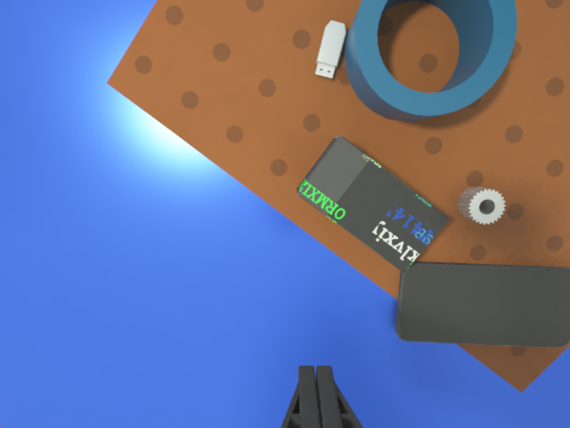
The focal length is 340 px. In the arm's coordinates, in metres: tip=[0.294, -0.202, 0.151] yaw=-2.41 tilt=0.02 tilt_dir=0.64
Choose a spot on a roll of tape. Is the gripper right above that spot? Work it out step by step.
Roll of tape: at (473, 68)
Going straight down, the gripper lands at: (304, 258)
Gap right in the image ≈ 0.117 m
Gap up in the image ≈ 0.151 m
Image right, in the arm's axes = (cos(yaw), sin(yaw)) = (cos(-2.41), sin(-2.41)) = (-0.744, -0.668)
Image up, in the arm's axes = (-sin(yaw), cos(yaw)) = (0.668, -0.744)
Move = gap right × image right + gap up × image up = 0.117 × (-0.744, -0.668) + 0.151 × (0.668, -0.744) = (0.014, -0.191) m
Goal = tip + move = (0.294, -0.202) + (0.014, -0.191) = (0.308, -0.393) m
Length of the move = √(0.014² + (-0.191)²) = 0.192 m
Lined up (within 0.02 m)? 0.192 ≥ 0.02, so no
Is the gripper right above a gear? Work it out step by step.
Gear: at (486, 208)
Going straight down, the gripper lands at: (304, 258)
Gap right in the image ≈ 0.151 m
Gap up in the image ≈ 0.047 m
Image right, in the arm's axes = (cos(yaw), sin(yaw)) = (cos(-2.41), sin(-2.41)) = (-0.744, -0.668)
Image up, in the arm's axes = (-sin(yaw), cos(yaw)) = (0.668, -0.744)
Move = gap right × image right + gap up × image up = 0.151 × (-0.744, -0.668) + 0.047 × (0.668, -0.744) = (-0.081, -0.136) m
Goal = tip + move = (0.294, -0.202) + (-0.081, -0.136) = (0.213, -0.338) m
Length of the move = √((-0.081)² + (-0.136)²) = 0.158 m
Lined up (within 0.02 m)? 0.158 ≥ 0.02, so no
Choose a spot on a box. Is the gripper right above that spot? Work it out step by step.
Box: at (371, 203)
Going straight down, the gripper lands at: (304, 258)
Gap right in the image ≈ 0.048 m
Gap up in the image ≈ 0.056 m
Image right, in the arm's axes = (cos(yaw), sin(yaw)) = (cos(-2.41), sin(-2.41)) = (-0.744, -0.668)
Image up, in the arm's axes = (-sin(yaw), cos(yaw)) = (0.668, -0.744)
Move = gap right × image right + gap up × image up = 0.048 × (-0.744, -0.668) + 0.056 × (0.668, -0.744) = (0.002, -0.074) m
Goal = tip + move = (0.294, -0.202) + (0.002, -0.074) = (0.296, -0.276) m
Length of the move = √(0.002² + (-0.074)²) = 0.074 m
Lined up (within 0.02 m)? 0.074 ≥ 0.02, so no
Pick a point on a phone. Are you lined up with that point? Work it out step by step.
Phone: at (484, 304)
Going straight down, the gripper lands at: (304, 258)
Gap right in the image ≈ 0.159 m
Gap up in the image ≈ -0.039 m
Image right, in the arm's axes = (cos(yaw), sin(yaw)) = (cos(-2.41), sin(-2.41)) = (-0.744, -0.668)
Image up, in the arm's axes = (-sin(yaw), cos(yaw)) = (0.668, -0.744)
Move = gap right × image right + gap up × image up = 0.159 × (-0.744, -0.668) + (-0.039) × (0.668, -0.744) = (-0.144, -0.077) m
Goal = tip + move = (0.294, -0.202) + (-0.144, -0.077) = (0.150, -0.279) m
Length of the move = √((-0.144)² + (-0.077)²) = 0.163 m
Lined up (within 0.02 m)? 0.163 ≥ 0.02, so no
